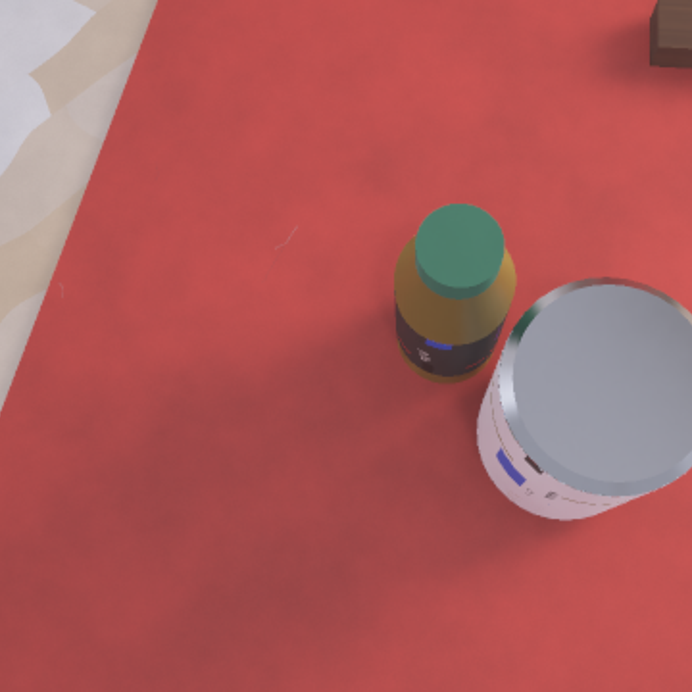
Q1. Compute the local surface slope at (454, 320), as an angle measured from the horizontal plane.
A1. about 67 degrees

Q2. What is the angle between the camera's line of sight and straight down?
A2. about 15 degrees

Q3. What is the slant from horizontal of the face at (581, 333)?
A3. about 0 degrees

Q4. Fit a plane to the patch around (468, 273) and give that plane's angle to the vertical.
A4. about 89 degrees

